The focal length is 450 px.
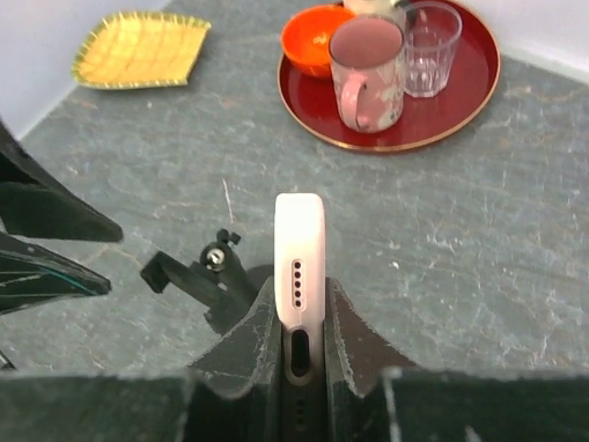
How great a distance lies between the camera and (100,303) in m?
0.561

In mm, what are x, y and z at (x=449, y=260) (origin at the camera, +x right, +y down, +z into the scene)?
(174, 45, 499)

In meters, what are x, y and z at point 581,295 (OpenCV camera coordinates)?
(0.298, 0.078, 0.454)

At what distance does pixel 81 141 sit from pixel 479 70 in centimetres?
59.0

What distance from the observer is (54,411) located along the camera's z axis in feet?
0.111

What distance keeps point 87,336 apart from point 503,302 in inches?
18.76

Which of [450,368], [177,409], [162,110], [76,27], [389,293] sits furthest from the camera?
[76,27]

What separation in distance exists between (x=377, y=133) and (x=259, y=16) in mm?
327

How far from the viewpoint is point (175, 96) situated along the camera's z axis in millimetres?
705

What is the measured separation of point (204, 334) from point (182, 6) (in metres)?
0.598

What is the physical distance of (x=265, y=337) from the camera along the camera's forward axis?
94 millimetres

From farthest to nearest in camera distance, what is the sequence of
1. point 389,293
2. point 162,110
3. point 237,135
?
point 162,110 > point 237,135 > point 389,293

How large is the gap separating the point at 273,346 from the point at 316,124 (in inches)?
21.73

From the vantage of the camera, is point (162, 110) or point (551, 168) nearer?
point (551, 168)

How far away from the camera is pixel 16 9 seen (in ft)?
2.310

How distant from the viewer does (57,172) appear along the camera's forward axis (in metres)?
0.678

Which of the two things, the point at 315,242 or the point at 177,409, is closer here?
the point at 177,409

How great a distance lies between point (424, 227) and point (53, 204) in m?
0.382

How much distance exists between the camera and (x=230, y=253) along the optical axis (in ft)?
1.184

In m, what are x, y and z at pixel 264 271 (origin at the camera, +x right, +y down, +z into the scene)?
(-0.034, 0.059, 0.530)

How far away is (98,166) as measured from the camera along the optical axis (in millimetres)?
668

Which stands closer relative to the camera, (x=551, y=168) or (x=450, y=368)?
(x=450, y=368)

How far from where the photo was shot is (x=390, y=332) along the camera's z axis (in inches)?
18.75
